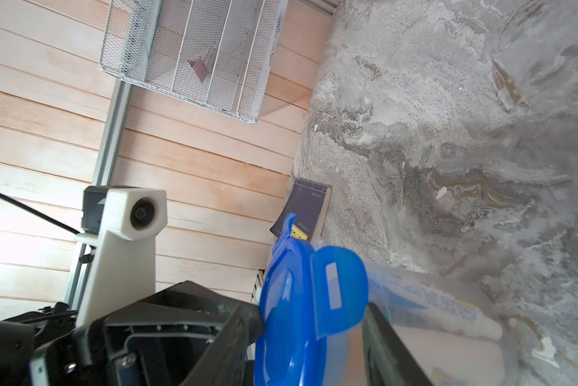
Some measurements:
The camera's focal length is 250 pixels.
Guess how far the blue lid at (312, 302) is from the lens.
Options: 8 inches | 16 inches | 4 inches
4 inches
